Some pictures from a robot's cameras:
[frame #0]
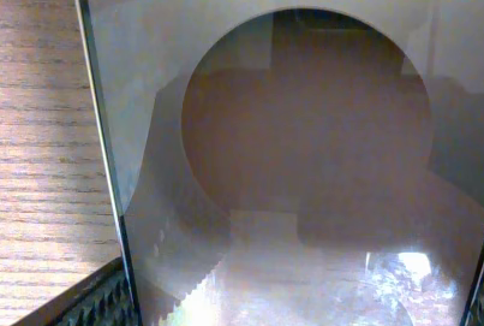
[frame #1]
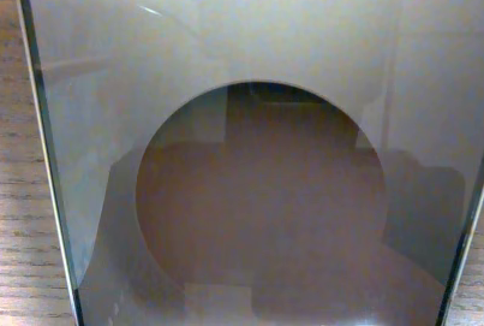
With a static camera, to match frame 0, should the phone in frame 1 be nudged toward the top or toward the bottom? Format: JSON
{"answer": "toward the top"}
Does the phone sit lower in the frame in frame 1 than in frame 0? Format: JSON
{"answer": "yes"}
